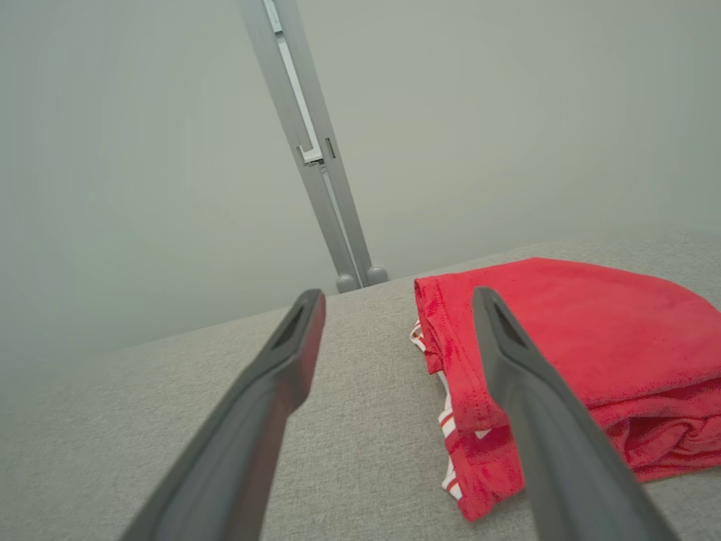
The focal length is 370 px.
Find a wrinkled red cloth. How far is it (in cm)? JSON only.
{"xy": [681, 376], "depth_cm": 18.3}
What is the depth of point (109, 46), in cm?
54.0
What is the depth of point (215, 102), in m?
0.590
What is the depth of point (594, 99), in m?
0.631
